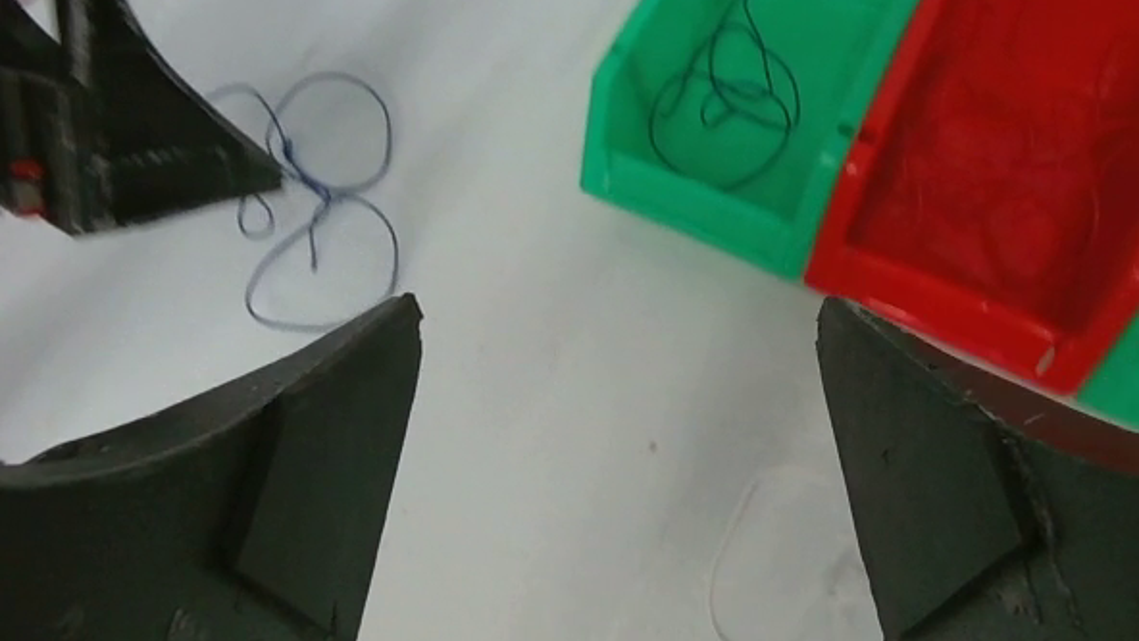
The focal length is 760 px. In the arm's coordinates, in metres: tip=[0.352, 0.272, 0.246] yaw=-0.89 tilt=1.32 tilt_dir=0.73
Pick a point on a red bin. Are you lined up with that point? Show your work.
Red bin: pixel (924, 293)
Spot straight below the gripper: (721, 465)
Offset right in the picture ≈ 0.095 m
Offset up in the picture ≈ 0.061 m
Picture right, in the arm's axes = (cos(yaw), sin(yaw)) = (cos(-0.89), sin(-0.89)) = (0.629, -0.777)
Picture up, in the arm's axes = (-sin(yaw), cos(yaw)) = (0.777, 0.629)
Move = offset right × picture right + offset up × picture up = 0.095 × (0.629, -0.777) + 0.061 × (0.777, 0.629) = (0.107, -0.035) m
New position = tip + move = (0.352, 0.272) + (0.107, -0.035) = (0.459, 0.237) m
Length of the move = √(0.107² + (-0.035)²) = 0.113 m
Lined up (within 0.02 m)? 0.113 ≥ 0.02, so no
